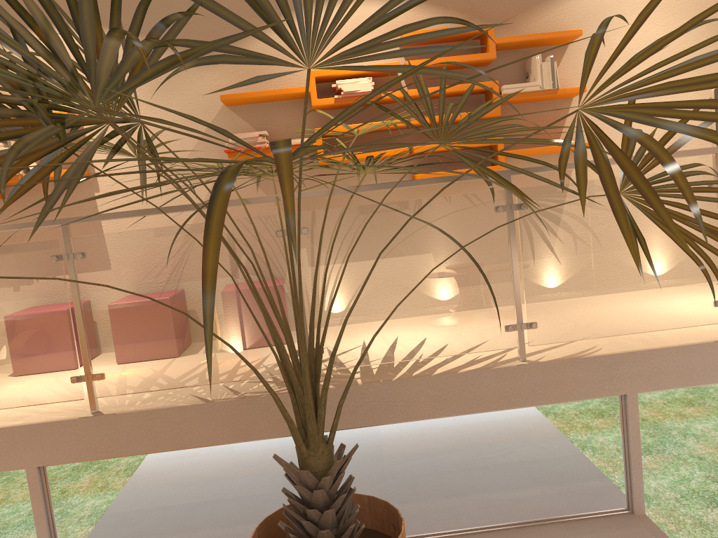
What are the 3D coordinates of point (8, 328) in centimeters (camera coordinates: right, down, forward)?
(-157, 27, 278)

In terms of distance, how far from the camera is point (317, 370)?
7.32 feet

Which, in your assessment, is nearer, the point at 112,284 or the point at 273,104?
the point at 112,284

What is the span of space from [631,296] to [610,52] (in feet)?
6.89

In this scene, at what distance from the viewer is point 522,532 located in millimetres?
2932

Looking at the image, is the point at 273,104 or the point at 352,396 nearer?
the point at 352,396

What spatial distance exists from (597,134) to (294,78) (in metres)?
3.01

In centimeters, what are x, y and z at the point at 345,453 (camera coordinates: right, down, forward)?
(-6, 87, 291)

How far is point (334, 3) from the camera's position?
1576 mm

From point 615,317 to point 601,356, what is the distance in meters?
0.20

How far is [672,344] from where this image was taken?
294 centimetres

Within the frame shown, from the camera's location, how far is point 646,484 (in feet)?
9.86

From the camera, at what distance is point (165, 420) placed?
2.82m

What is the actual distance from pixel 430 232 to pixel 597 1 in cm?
246

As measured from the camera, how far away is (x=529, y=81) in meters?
4.11

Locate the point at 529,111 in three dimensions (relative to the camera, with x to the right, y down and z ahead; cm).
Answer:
(115, -107, 421)

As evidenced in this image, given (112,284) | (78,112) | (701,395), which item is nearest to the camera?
(78,112)

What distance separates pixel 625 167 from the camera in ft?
4.32

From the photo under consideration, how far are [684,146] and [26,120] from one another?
13.4ft

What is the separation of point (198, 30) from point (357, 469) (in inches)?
116

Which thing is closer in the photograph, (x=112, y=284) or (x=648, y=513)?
(x=112, y=284)

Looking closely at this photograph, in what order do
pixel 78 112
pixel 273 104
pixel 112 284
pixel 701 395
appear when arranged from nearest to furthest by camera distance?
pixel 78 112
pixel 112 284
pixel 701 395
pixel 273 104

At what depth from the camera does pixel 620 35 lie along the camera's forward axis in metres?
4.19
